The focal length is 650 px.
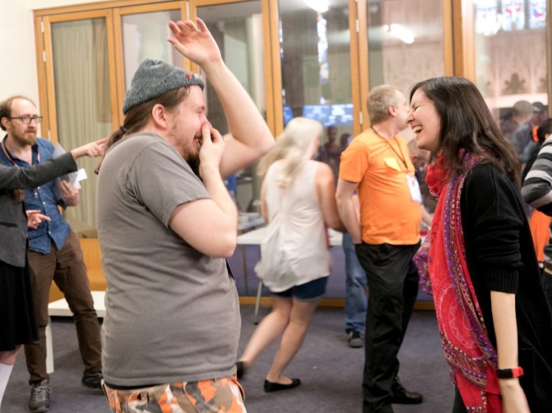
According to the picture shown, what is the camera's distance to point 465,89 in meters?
1.78

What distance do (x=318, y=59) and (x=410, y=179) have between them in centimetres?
263

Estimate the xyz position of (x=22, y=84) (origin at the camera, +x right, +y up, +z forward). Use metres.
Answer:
(-2.33, 1.12, 5.99)

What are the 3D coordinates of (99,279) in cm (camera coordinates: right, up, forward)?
(-162, -67, 596)

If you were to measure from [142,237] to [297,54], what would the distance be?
177 inches

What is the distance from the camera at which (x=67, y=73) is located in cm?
623

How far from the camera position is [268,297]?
5.71 metres

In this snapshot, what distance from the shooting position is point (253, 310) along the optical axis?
18.4 ft

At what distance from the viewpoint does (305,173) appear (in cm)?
333

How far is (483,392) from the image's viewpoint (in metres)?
1.68

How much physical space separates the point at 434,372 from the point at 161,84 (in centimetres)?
295

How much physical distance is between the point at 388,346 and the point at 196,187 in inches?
77.2

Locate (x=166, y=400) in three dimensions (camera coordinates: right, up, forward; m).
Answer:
(-0.23, -0.40, 1.35)

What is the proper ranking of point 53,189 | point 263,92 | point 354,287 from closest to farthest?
point 53,189 < point 354,287 < point 263,92

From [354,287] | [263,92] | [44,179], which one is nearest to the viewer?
[44,179]

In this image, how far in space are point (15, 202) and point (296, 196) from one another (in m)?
1.35

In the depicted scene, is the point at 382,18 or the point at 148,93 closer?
the point at 148,93

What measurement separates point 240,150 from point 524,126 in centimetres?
411

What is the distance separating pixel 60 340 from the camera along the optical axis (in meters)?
4.85

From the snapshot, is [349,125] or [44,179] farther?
[349,125]

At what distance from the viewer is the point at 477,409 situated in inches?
66.5

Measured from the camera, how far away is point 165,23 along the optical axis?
19.8 feet

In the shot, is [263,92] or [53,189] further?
[263,92]
